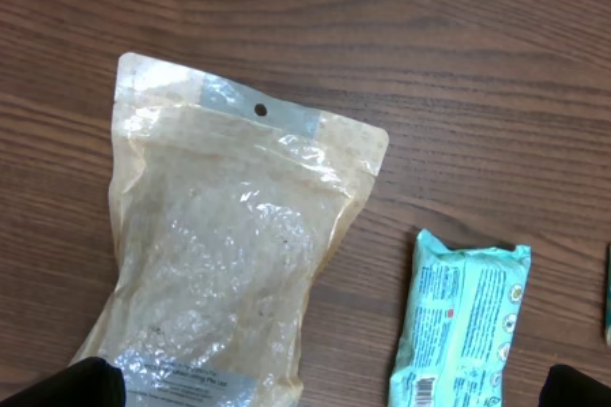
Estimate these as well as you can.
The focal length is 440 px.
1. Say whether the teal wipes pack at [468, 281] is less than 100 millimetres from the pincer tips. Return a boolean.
false
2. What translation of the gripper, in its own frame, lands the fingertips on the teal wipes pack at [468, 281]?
right: 89 millimetres, down: 78 millimetres, forward: 162 millimetres
